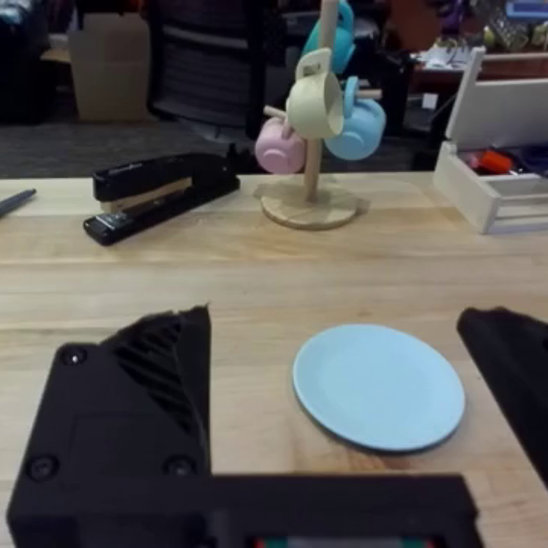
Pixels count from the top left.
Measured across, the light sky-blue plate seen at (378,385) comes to 11.3 cm.
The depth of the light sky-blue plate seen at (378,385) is 38.4 cm.
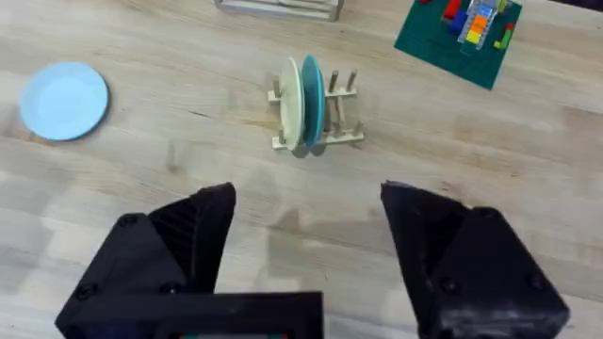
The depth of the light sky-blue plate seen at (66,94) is 47.8 cm.
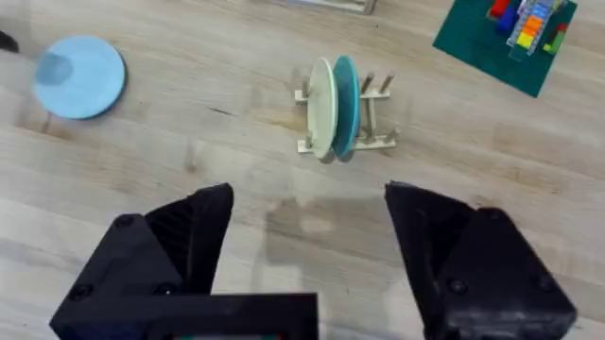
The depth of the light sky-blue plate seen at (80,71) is 45.5 cm.
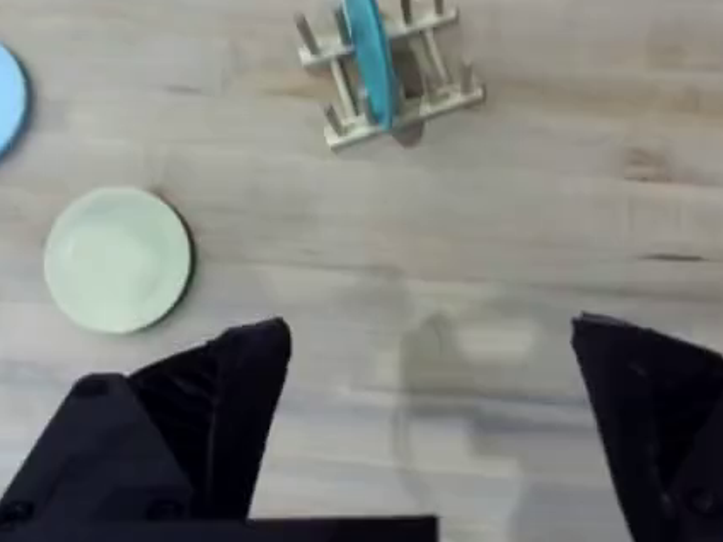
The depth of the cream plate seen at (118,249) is 49.1 cm.
